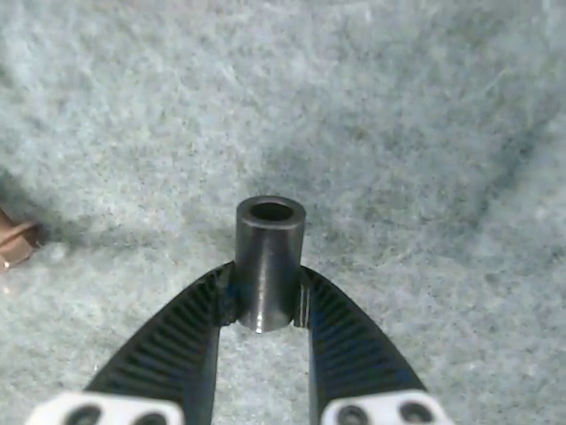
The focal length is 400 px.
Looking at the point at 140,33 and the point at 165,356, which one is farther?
the point at 140,33

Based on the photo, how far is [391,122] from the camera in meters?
0.12

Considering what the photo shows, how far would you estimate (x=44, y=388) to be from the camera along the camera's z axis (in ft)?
0.52

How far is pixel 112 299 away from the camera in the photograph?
146mm

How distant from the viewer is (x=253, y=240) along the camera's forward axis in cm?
10.6

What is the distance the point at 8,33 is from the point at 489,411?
21.2cm

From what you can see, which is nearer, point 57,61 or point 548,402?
point 57,61

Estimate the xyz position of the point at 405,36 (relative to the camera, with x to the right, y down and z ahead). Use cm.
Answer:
(3.3, -5.1, 11.7)

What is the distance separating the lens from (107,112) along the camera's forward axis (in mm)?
126

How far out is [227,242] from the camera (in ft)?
0.45

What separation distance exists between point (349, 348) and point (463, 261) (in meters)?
0.06

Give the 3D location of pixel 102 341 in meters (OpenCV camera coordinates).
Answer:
(-0.071, 0.049, 0.151)

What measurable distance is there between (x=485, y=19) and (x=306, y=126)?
0.193 ft

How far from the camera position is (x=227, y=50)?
119 millimetres

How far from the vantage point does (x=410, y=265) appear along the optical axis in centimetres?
13.8

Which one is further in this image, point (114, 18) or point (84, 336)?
point (84, 336)

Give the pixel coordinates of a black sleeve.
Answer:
[270,257]

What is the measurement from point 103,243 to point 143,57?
6.4 cm
